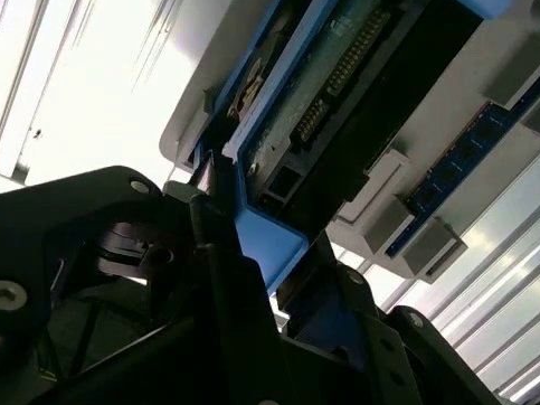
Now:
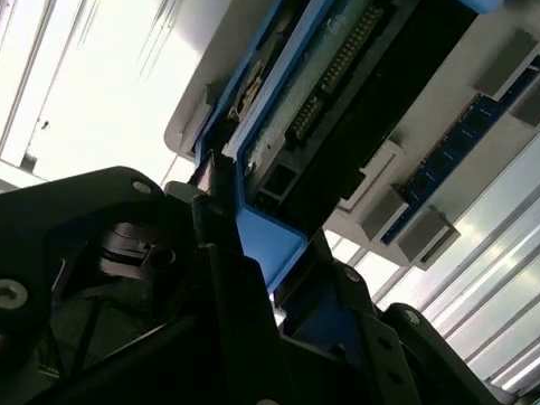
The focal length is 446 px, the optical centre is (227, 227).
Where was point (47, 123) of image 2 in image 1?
[39, 132]
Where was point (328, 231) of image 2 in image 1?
[332, 241]
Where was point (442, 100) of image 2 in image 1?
[450, 108]
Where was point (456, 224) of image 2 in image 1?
[464, 236]
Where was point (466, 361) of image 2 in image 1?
[474, 371]
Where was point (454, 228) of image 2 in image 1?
[461, 241]
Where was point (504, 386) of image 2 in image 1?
[512, 398]
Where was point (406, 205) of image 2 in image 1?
[412, 217]
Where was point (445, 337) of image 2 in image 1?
[453, 347]
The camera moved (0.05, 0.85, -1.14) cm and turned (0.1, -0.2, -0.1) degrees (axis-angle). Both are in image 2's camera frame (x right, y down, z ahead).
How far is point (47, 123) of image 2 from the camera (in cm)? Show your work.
In image 1: (39, 132)
Lens distortion: small
Corrected for the turn = (39, 132) rotated by (-0.1, 0.2, 0.1) degrees = (41, 133)
Disparity in y = 133 − 123 = 10 px
Pixels from centre = 133 − 227 = -94 px
Depth = (focal length × move down − pixels from centre × move ahead) / disparity = (446 × 0.85 − (-94) × (-1.14)) / 10 = (379.1 − 107.16) / 10 = 271.94 / 10 = 27.2 cm
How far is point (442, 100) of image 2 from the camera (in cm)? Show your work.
In image 1: (450, 108)
Lens distortion: small
Corrected for the turn = (450, 108) rotated by (-0.1, 0.2, 0.1) degrees = (452, 109)
Disparity in x = 452 − 442 = 10 px
Pixels from centre = 452 − 227 = 225 px
Depth = (focal length × move right − pixels from centre × move ahead) / disparity = (446 × 0.05 − 225 × (-1.14)) / 10 = (22.3 − (-256.5)) / 10 = 278.8 / 10 = 27.9 cm
